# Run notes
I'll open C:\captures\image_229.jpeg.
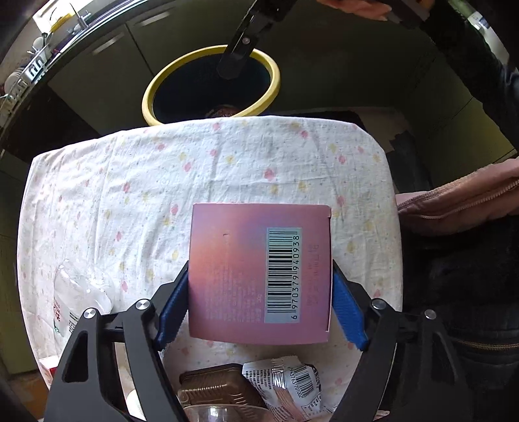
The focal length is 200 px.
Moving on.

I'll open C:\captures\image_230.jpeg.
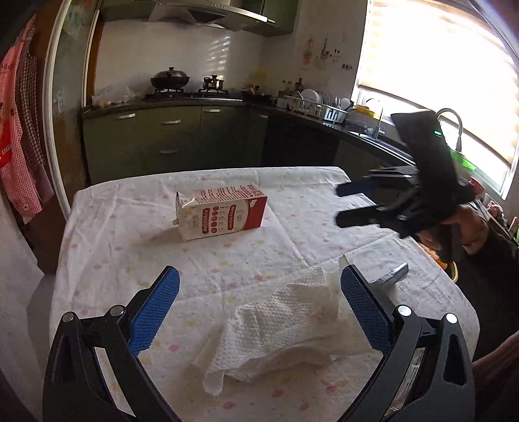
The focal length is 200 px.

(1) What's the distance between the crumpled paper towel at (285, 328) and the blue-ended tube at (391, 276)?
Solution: 14.6 cm
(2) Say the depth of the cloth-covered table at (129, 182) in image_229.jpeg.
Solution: 18.2 cm
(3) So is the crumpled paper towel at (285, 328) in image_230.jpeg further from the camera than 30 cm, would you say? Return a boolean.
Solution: false
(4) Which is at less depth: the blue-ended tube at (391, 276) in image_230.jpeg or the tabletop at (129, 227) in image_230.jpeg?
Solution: the blue-ended tube
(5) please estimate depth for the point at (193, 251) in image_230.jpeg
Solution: 22.5 cm
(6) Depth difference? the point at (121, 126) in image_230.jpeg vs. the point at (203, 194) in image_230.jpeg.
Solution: 74.0 cm
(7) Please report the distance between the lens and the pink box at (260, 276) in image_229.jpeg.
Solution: 9.2 cm
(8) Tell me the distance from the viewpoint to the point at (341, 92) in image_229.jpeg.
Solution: 82.4 cm
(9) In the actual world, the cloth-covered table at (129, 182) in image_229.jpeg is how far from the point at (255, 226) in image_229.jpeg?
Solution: 16.6 cm
